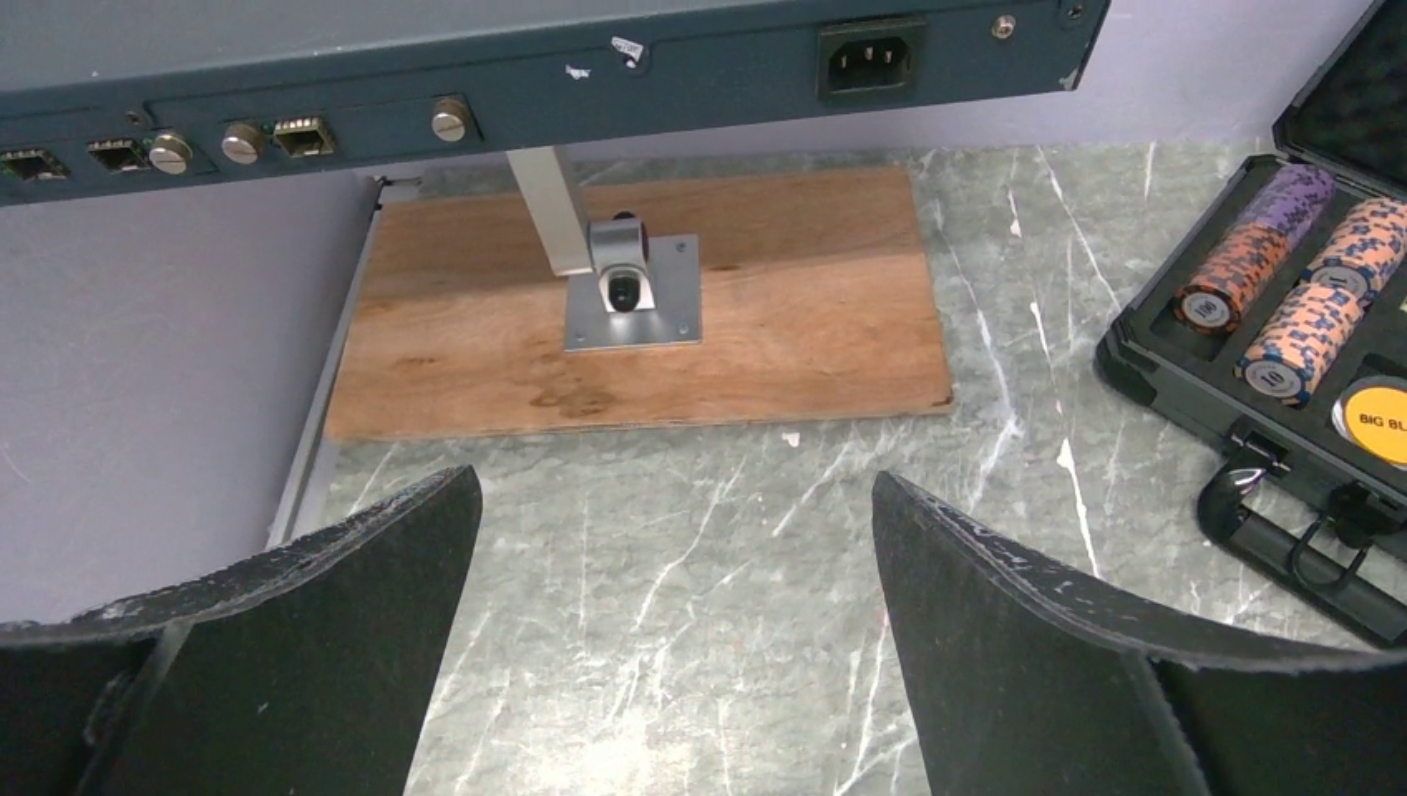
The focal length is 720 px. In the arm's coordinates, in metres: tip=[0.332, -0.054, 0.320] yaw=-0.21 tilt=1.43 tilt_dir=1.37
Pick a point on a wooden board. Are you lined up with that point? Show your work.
Wooden board: pixel (818, 349)
Going straight down, the gripper lands at: (723, 708)
Gap right in the image ≈ 0.070 m
Gap up in the image ≈ 0.231 m
Image right, in the arm's axes = (cos(yaw), sin(yaw)) = (cos(-0.21), sin(-0.21)) = (0.978, -0.208)
Image up, in the arm's axes = (-sin(yaw), cos(yaw)) = (0.208, 0.978)
Move = gap right × image right + gap up × image up = 0.070 × (0.978, -0.208) + 0.231 × (0.208, 0.978) = (0.117, 0.211) m
Goal = tip + move = (0.332, -0.054) + (0.117, 0.211) = (0.449, 0.157) m
Distance to move = √(0.117² + 0.211²) = 0.241 m
Lined up (within 0.02 m)? 0.241 ≥ 0.02, so no
